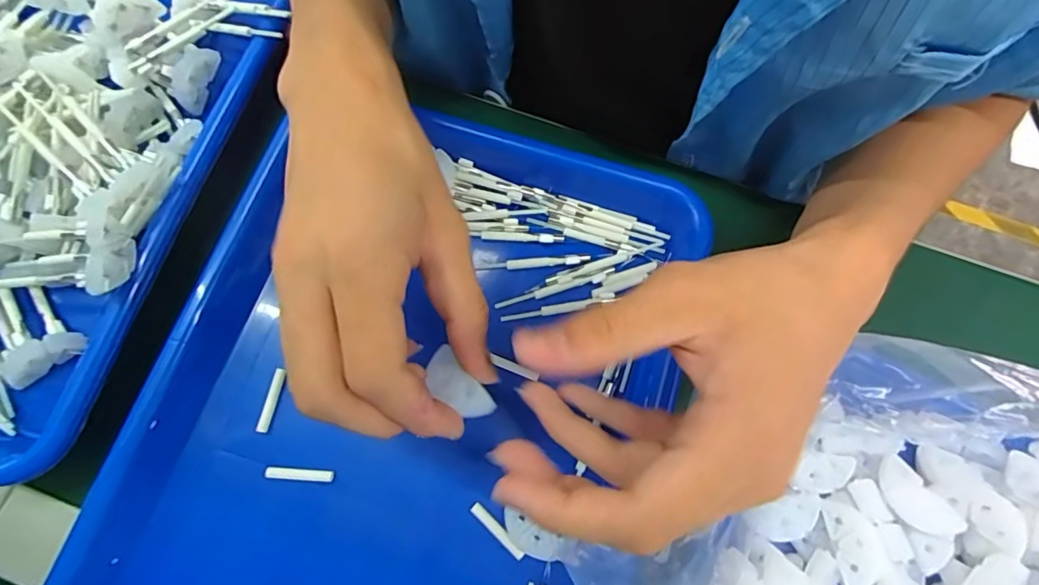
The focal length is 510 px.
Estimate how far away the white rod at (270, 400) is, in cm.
26.9
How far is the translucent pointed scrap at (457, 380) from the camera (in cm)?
21.4
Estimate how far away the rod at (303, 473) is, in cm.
26.1
